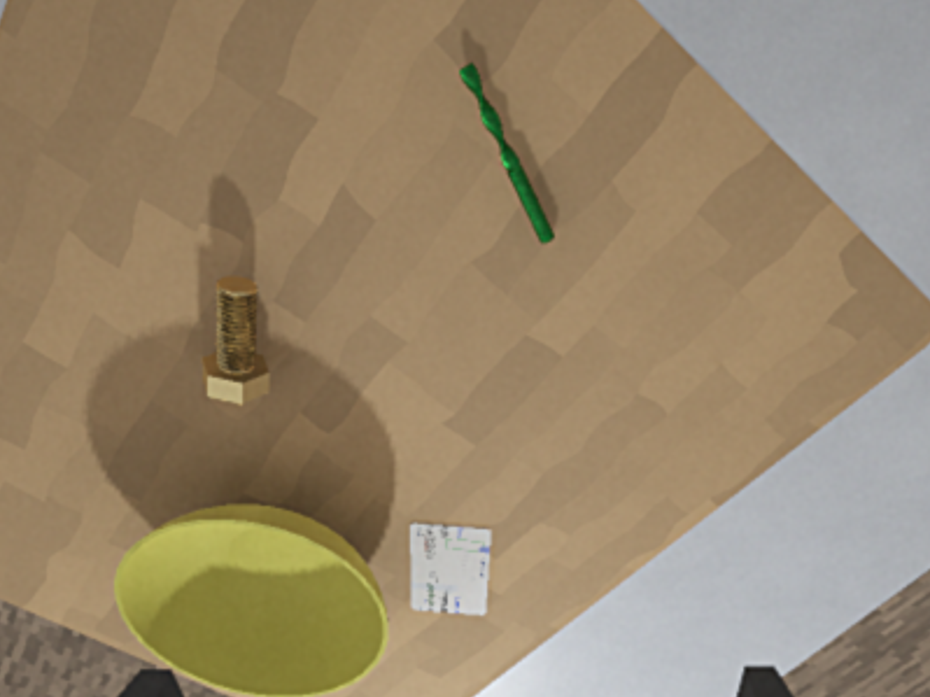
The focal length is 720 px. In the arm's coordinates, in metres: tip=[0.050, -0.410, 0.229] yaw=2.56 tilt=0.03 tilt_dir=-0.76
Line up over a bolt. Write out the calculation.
Bolt: pixel (236, 346)
Where the gripper would land: (534, 142)
Offset right in the picture ≈ -0.156 m
Offset up in the picture ≈ -0.100 m
Picture right, in the arm's axes = (cos(yaw), sin(yaw)) = (cos(2.56), sin(2.56)) = (-0.836, 0.549)
Picture up, in the arm's axes = (-sin(yaw), cos(yaw)) = (-0.549, -0.836)
Move = offset right × picture right + offset up × picture up = -0.156 × (-0.836, 0.549) + (-0.100) × (-0.549, -0.836) = (0.185, -0.002) m
Goal = tip + move = (0.050, -0.410) + (0.185, -0.002) = (0.235, -0.412) m
Distance to move = √(0.185² + (-0.002)²) = 0.185 m
Already lined up (within 0.02 m)? 0.185 ≥ 0.02, so no
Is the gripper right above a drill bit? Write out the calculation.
Drill bit: pixel (509, 157)
Where the gripper would land: (534, 142)
Offset right in the picture ≈ -0.011 m
Offset up in the picture ≈ -0.006 m
Picture right, in the arm's axes = (cos(yaw), sin(yaw)) = (cos(2.56), sin(2.56)) = (-0.836, 0.549)
Picture up, in the arm's axes = (-sin(yaw), cos(yaw)) = (-0.549, -0.836)
Move = offset right × picture right + offset up × picture up = -0.011 × (-0.836, 0.549) + (-0.006) × (-0.549, -0.836) = (0.012, -0.001) m
Goal = tip + move = (0.050, -0.410) + (0.012, -0.001) = (0.062, -0.411) m
Distance to move = √(0.012² + (-0.001)²) = 0.012 m
Lined up (within 0.02 m)? 0.012 < 0.02, so yes
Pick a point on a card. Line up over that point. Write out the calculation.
Card: pixel (448, 567)
Where the gripper would land: (534, 142)
Offset right in the picture ≈ -0.060 m
Offset up in the picture ≈ -0.284 m
Picture right, in the arm's axes = (cos(yaw), sin(yaw)) = (cos(2.56), sin(2.56)) = (-0.836, 0.549)
Picture up, in the arm's axes = (-sin(yaw), cos(yaw)) = (-0.549, -0.836)
Move = offset right × picture right + offset up × picture up = -0.060 × (-0.836, 0.549) + (-0.284) × (-0.549, -0.836) = (0.206, 0.204) m
Goal = tip + move = (0.050, -0.410) + (0.206, 0.204) = (0.256, -0.206) m
Distance to move = √(0.206² + 0.204²) = 0.290 m
Already lined up (within 0.02 m)? 0.290 ≥ 0.02, so no
